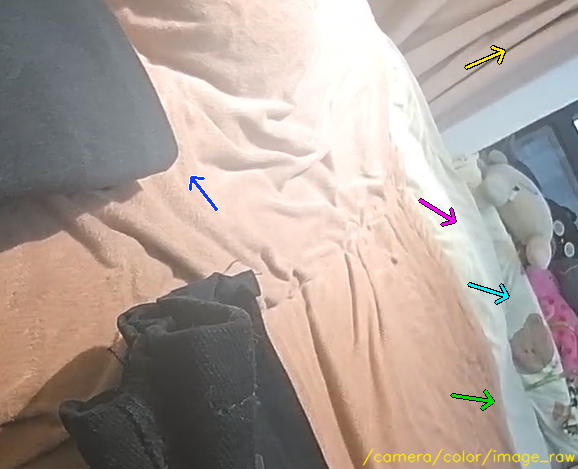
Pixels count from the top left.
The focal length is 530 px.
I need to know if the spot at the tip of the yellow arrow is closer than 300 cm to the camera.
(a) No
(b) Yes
(b) Yes
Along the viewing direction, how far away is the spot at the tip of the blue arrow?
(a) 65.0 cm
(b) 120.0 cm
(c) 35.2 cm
(c) 35.2 cm
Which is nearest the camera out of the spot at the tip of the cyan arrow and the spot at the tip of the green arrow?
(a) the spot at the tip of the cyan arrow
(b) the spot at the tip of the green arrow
(b) the spot at the tip of the green arrow
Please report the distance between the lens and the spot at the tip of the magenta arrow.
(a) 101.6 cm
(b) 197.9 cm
(a) 101.6 cm
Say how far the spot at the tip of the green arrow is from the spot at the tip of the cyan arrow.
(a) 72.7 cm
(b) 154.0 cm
(a) 72.7 cm
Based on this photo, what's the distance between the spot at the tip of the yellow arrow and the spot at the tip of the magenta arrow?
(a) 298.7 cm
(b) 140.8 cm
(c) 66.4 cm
(c) 66.4 cm
